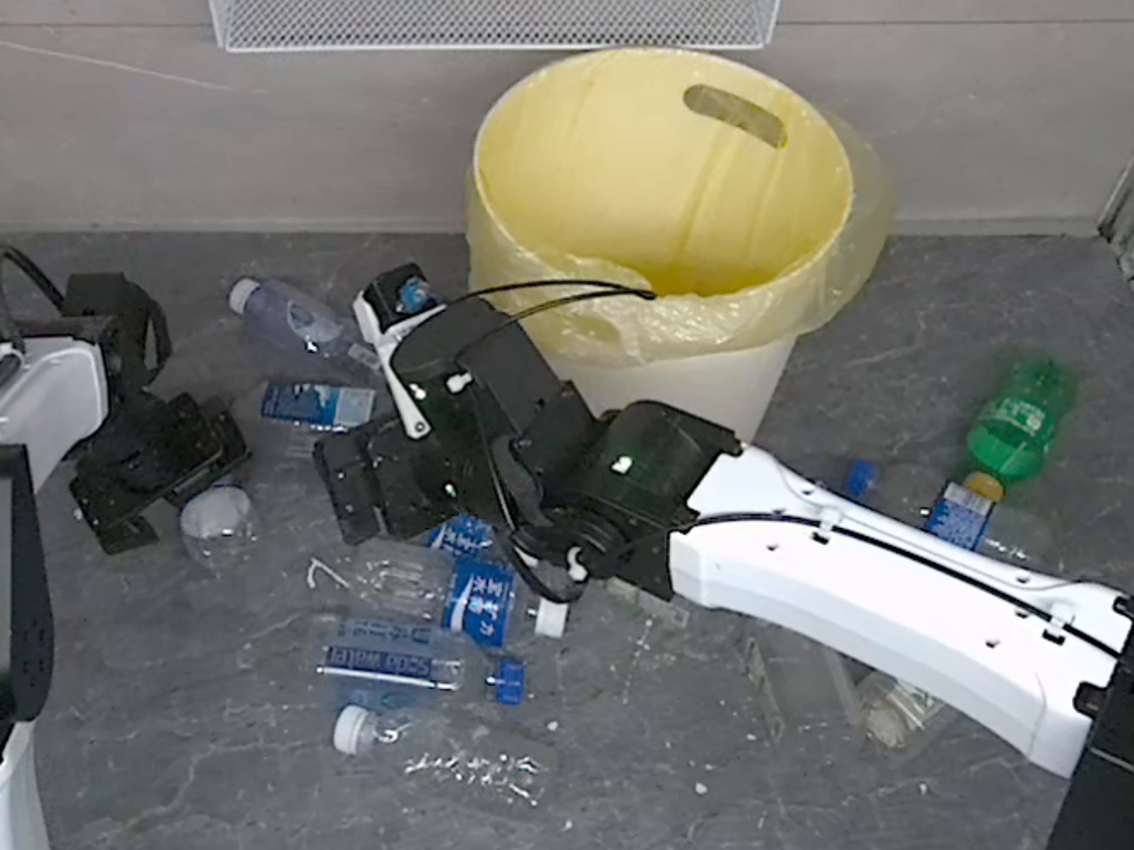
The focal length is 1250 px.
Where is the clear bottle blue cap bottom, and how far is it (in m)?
(372, 646), 0.885 m
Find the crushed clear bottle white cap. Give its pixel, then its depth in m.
(358, 732), 0.880 m
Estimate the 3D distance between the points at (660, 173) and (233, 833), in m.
0.588
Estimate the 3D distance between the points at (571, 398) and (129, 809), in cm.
49.4
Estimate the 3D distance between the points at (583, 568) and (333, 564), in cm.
46.3
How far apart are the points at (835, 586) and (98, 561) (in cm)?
66.9
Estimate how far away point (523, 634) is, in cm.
93.1
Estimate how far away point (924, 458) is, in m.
1.065
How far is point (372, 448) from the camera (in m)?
0.698
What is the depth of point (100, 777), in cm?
88.9
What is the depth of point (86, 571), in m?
0.996
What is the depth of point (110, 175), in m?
1.207
